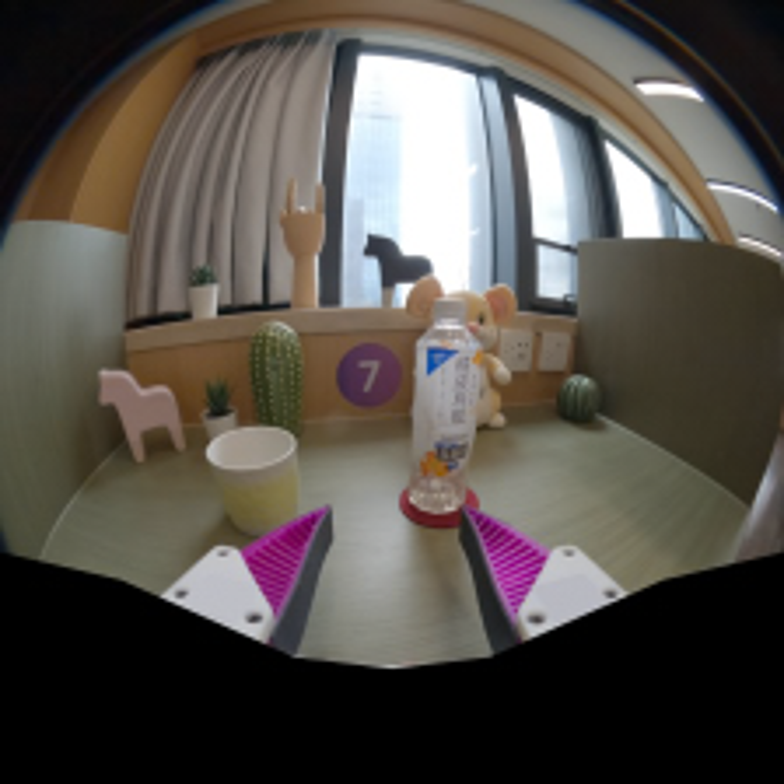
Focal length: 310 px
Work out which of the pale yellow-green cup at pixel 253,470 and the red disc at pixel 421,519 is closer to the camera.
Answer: I'd say the pale yellow-green cup.
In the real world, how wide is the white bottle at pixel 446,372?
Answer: Around 5.3 cm, I'd say.
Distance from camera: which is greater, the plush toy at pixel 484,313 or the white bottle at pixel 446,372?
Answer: That would be the plush toy.
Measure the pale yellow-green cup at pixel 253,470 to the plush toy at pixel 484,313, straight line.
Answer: Close to 40.8 cm.
